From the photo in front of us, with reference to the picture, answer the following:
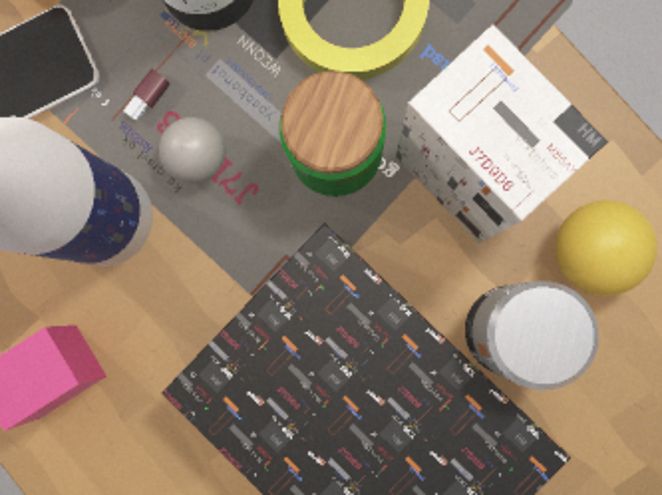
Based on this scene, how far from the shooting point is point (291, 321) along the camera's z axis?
1.955 feet

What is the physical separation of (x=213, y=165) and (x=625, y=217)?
0.286 meters

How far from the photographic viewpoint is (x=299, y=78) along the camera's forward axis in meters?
0.674

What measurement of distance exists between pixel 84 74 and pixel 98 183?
17.7cm

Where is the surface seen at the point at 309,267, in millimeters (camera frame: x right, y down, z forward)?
(-15, 14, 598)

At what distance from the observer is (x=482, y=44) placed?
19.41 inches

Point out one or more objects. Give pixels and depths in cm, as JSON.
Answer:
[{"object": "bottle", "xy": [20, 187], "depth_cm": 44.9}, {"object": "plug", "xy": [146, 94], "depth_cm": 66.3}, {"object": "jar", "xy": [332, 132], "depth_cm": 55.7}, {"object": "box", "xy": [494, 138], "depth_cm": 48.9}]

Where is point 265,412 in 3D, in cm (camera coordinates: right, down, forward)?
(-4.5, 11.2, 59.2)

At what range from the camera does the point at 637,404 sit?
65.0 centimetres

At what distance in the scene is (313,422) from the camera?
0.591m

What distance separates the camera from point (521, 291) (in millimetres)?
537

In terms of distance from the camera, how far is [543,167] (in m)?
0.487

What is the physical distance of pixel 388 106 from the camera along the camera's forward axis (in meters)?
0.670
